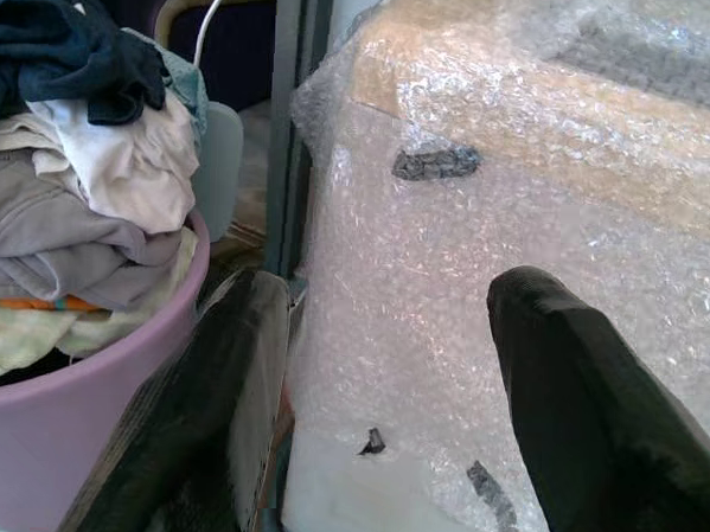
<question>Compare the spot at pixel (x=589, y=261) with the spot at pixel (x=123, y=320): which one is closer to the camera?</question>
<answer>the spot at pixel (x=589, y=261)</answer>
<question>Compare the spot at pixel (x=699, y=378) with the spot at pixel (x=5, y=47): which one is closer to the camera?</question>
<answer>the spot at pixel (x=699, y=378)</answer>
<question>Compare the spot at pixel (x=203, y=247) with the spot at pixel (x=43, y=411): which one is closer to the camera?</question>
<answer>the spot at pixel (x=43, y=411)</answer>
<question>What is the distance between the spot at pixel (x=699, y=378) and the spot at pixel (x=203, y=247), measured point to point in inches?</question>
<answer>16.5 in</answer>
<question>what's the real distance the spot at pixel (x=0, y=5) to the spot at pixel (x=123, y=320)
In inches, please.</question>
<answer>9.6 in</answer>
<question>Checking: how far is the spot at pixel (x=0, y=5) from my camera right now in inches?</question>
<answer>12.8 in</answer>
